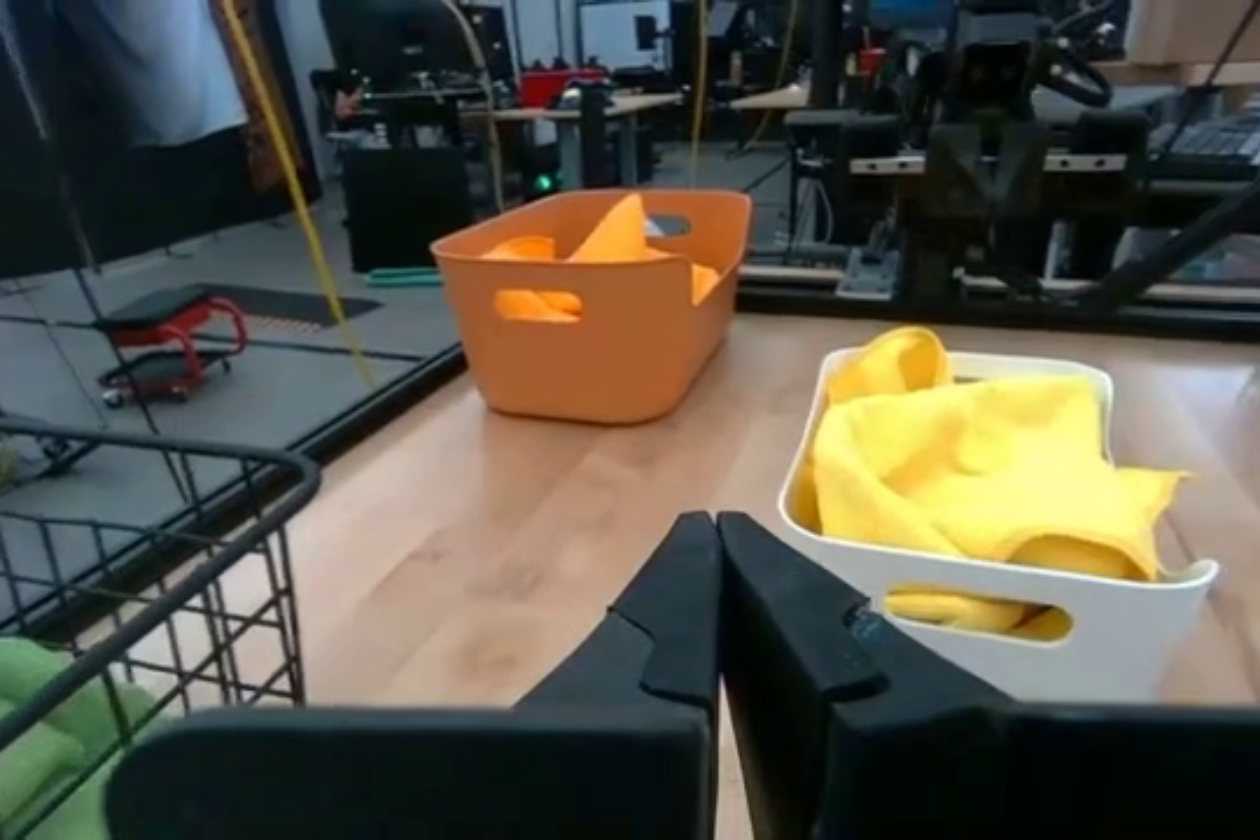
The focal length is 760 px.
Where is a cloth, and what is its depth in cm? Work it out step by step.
Position in the image: (152, 38)
Opposite edges: (110, 78), (219, 37)
Size in the image = √((219 − 110)² + (78 − 37)²) = 116 px
Actual size ≈ 78.5 cm
Distance from the camera = focal length × actual size / size in the image = 760 × 78.5 / 116 = 514.3 cm
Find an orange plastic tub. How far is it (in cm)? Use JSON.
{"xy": [603, 365], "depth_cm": 49.8}
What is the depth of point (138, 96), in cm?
473.3
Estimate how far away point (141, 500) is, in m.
2.213
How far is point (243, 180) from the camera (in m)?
5.579
